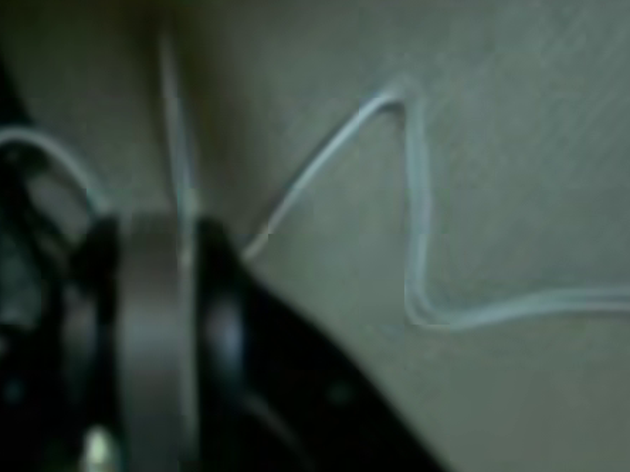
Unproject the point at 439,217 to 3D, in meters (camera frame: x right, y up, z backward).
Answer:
(0.047, 0.006, -0.327)

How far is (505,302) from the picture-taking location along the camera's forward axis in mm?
330

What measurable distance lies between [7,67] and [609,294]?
0.259 meters

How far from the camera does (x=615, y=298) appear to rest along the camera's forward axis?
13.03 inches

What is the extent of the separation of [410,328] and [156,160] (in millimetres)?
125

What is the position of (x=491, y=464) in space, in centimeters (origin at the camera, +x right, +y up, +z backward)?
(7.3, -9.7, -33.5)

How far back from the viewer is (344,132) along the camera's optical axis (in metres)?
0.323

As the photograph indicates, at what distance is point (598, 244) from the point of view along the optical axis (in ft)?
1.079

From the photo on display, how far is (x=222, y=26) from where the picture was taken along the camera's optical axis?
12.53 inches

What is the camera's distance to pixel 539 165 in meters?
0.326

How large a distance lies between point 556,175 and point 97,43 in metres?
0.188

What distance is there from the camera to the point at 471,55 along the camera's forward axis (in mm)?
322

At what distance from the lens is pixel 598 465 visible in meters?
0.337

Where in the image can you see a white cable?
(546, 302)

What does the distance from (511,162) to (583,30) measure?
5.3 centimetres
